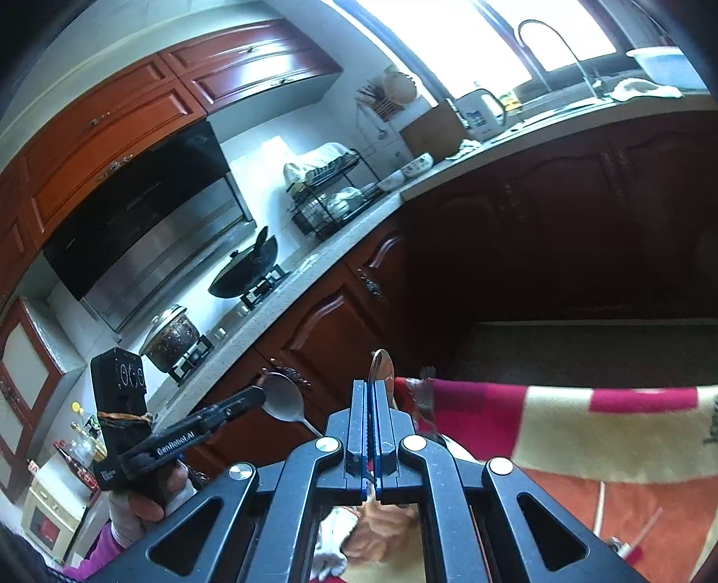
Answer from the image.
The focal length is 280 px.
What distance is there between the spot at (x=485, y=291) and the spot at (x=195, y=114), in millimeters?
~1479 millimeters
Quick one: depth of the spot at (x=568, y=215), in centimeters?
Estimated at 63.2 centimeters.
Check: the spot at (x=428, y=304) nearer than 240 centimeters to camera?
Yes
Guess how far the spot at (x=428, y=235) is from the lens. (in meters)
The spot at (x=428, y=235) sits about 1.096 meters away.
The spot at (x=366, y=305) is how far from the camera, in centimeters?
About 95.3 centimeters.
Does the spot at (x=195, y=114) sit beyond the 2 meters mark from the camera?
No
